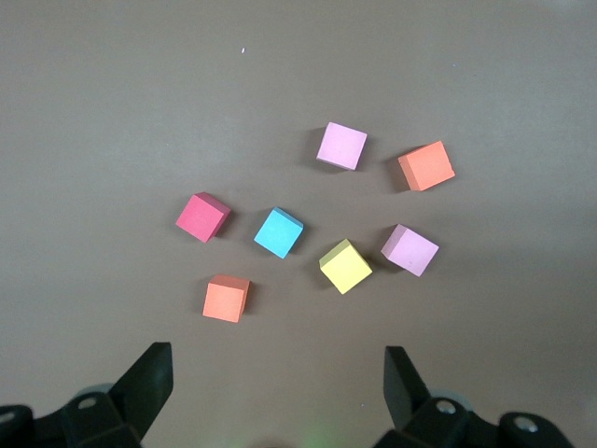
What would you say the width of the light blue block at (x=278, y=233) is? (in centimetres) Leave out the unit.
6.0

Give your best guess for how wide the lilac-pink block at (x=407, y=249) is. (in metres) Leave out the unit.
0.075

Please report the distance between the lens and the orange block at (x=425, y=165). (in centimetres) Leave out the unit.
57.6

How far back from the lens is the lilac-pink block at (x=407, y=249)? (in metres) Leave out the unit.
0.595

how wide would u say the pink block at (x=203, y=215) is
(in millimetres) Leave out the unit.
65

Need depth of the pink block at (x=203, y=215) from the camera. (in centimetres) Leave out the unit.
59.3

